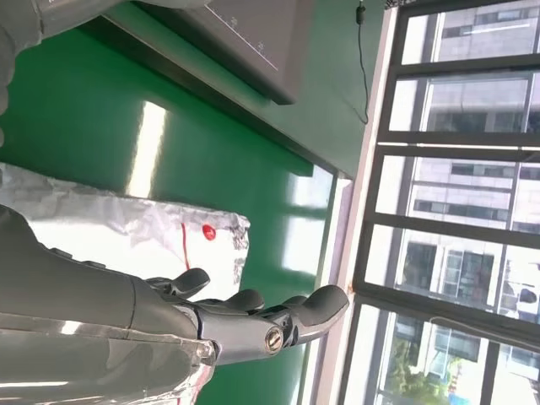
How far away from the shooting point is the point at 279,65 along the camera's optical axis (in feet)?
1.413

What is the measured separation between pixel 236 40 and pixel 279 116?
15.6 centimetres

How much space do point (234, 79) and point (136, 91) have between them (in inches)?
4.38

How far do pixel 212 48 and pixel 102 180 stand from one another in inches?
6.66

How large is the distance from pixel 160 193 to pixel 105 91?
0.402 ft

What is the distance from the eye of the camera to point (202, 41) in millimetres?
347

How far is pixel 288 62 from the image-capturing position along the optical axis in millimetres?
446

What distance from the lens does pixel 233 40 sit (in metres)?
0.359

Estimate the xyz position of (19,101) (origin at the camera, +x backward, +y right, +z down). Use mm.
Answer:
(-280, -201, -81)

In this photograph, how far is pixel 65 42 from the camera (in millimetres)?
304

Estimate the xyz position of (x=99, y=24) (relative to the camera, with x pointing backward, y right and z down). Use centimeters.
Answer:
(-29.6, -14.3, -14.9)

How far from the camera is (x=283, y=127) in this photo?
52.0 cm

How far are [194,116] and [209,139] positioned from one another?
38 mm

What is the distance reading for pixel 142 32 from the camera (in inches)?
12.19

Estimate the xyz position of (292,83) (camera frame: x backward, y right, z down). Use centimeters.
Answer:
(-46.2, 2.8, -15.0)

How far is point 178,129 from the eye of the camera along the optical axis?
0.418 meters

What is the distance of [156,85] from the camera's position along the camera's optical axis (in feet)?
1.264
